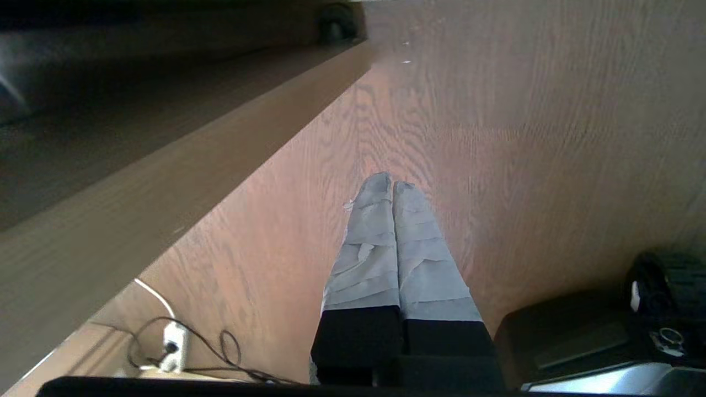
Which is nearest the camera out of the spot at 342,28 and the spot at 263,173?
The spot at 342,28.
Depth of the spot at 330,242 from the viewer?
26.7 in.
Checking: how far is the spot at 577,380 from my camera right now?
21.2 in.
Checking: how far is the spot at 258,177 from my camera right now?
25.4 in.
